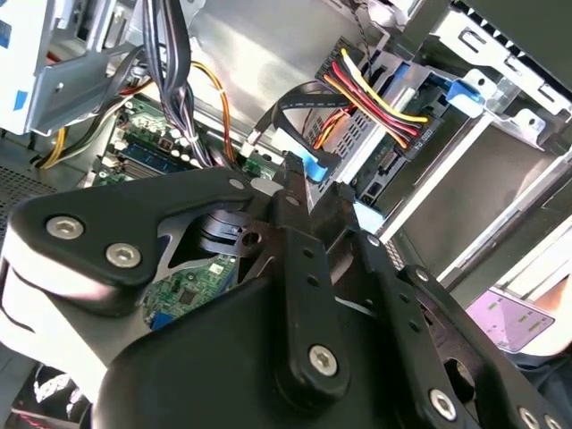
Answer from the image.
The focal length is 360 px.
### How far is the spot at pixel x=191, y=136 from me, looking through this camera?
24.2 cm

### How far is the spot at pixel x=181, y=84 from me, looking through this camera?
20.3 cm

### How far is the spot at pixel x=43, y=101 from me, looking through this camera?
16.5 cm

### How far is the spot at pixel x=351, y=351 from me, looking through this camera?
7.7 cm

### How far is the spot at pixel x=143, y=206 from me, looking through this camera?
8.3 cm

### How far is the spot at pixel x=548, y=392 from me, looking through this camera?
59.6 cm

